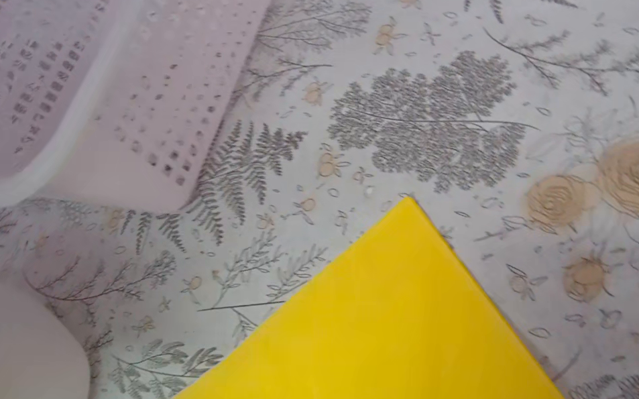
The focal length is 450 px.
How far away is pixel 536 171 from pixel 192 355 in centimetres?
22.3

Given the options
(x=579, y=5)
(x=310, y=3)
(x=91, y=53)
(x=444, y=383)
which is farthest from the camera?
(x=91, y=53)

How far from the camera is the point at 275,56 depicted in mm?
365

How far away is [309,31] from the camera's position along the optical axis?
0.358 meters

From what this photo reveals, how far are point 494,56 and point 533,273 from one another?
5.09 inches

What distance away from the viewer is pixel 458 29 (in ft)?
0.929

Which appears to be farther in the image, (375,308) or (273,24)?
(273,24)

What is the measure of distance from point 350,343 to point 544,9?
21.4 cm

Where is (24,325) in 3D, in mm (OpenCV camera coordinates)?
(-169, 71, 308)

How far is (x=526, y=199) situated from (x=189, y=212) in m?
0.230

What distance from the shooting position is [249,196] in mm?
319

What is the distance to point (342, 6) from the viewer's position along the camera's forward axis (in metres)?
0.351

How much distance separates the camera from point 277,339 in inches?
10.17

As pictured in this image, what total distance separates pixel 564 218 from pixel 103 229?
333 millimetres

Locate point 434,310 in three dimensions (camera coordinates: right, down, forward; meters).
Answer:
(0.058, 0.052, 0.216)

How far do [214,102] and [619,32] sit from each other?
26.4 cm

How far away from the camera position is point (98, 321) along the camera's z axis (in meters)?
0.344

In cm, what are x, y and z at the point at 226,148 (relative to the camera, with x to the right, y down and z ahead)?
(-6.2, -3.4, 35.0)

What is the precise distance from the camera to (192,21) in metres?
0.307

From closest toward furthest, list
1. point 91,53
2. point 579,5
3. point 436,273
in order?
point 436,273 → point 579,5 → point 91,53

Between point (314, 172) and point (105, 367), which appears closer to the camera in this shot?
point (314, 172)

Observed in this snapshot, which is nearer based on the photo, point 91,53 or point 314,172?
point 314,172

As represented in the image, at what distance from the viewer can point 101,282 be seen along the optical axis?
35.9cm
